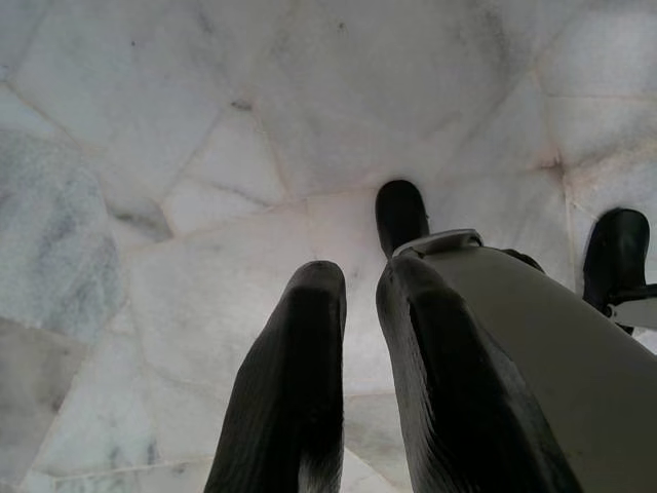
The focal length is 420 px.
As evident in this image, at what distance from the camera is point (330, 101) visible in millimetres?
618

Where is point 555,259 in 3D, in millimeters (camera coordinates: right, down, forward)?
(328, 21, 620)

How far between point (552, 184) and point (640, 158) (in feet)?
0.40

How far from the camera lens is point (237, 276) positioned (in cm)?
67.6

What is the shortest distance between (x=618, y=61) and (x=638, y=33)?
0.04 m

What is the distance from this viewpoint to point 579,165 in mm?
601

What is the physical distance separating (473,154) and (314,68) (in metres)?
0.26

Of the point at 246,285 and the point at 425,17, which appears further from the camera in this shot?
the point at 246,285

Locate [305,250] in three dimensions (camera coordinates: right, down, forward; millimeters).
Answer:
(-44, 8, 657)

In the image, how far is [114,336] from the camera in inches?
28.18

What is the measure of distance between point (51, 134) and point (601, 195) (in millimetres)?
850

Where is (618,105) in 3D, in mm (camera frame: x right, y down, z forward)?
(397, -195, 586)

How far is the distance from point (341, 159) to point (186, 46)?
287 millimetres

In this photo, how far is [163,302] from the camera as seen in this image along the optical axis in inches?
27.43

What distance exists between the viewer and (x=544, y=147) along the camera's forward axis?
0.60m

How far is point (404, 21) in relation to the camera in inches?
23.32

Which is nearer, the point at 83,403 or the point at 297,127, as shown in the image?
the point at 297,127

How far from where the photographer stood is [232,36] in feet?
2.02

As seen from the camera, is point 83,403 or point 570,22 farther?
point 83,403

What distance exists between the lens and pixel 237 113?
2.081ft

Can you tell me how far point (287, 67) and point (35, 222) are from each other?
0.50 metres
